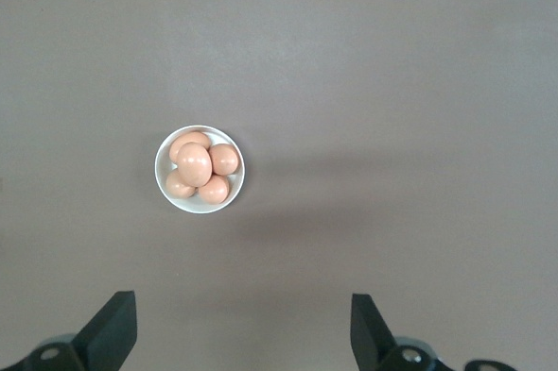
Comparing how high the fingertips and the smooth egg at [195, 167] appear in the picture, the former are lower.
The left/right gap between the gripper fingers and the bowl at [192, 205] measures 9.4 cm to the left.
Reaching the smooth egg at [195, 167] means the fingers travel 8.4 cm to the left, 2.7 cm up and 30.8 cm forward.
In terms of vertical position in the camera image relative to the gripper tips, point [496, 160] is further up.
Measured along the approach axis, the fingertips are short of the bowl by 33.6 cm.
